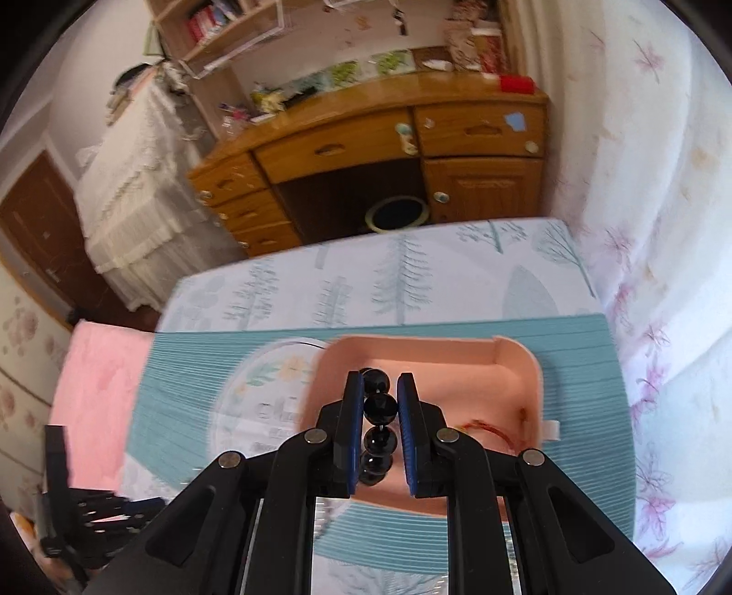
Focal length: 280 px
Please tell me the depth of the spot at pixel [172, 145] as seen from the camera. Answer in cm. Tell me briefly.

About 76.1 centimeters from the camera.

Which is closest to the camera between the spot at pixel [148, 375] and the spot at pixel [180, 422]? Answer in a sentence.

The spot at pixel [180, 422] is closest.

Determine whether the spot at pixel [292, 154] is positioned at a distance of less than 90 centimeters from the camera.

yes

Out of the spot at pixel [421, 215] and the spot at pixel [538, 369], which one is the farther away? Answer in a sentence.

The spot at pixel [421, 215] is the more distant one.

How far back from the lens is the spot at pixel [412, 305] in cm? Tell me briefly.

Around 29.7 centimeters.

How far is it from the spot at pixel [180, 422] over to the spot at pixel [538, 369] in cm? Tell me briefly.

About 41.5 centimeters apart.

